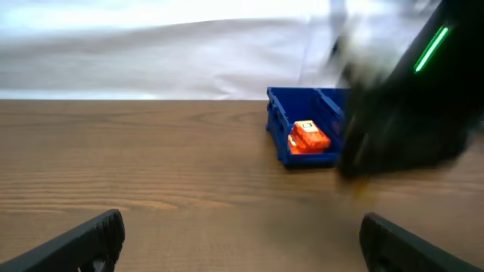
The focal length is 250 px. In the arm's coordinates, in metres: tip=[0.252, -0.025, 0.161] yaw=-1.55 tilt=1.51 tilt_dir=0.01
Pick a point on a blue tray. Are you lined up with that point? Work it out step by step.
Blue tray: at (298, 104)
Going straight down, the gripper lands: below the picture
Gap right in the picture ≈ 0.104 m
Gap up in the picture ≈ 0.393 m
Picture right, in the arm's axes = (cos(yaw), sin(yaw)) = (cos(-1.55), sin(-1.55)) = (0.021, -1.000)
Picture up, in the arm's axes = (-sin(yaw), cos(yaw)) = (1.000, 0.021)
Move = gap right · picture right + gap up · picture up = 0.104 · (0.021, -1.000) + 0.393 · (1.000, 0.021) = (0.395, -0.096) m
Goal = tip + move = (0.252, -0.025) + (0.395, -0.096) = (0.647, -0.121) m
Length of the move = √(0.395² + (-0.096)²) = 0.406 m
Lined up (within 0.02 m)? 0.406 ≥ 0.02, so no
